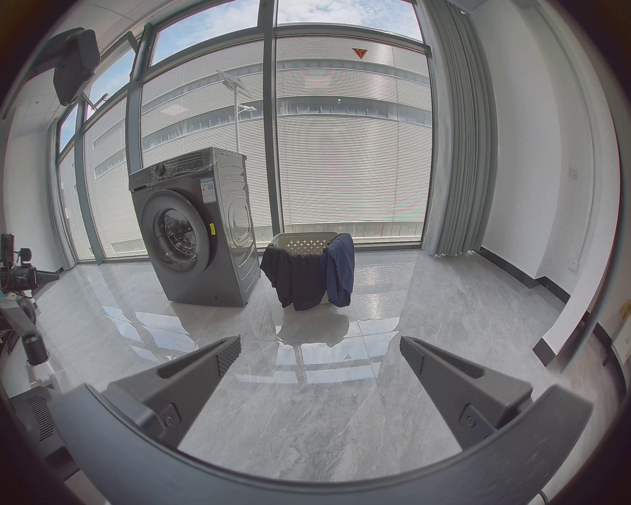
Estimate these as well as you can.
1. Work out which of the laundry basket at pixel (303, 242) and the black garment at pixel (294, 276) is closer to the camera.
The black garment
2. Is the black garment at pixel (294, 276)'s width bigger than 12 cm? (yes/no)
Yes
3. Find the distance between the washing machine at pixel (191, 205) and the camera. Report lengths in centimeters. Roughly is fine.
62 cm
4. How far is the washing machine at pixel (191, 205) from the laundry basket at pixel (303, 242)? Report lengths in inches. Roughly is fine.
25 in
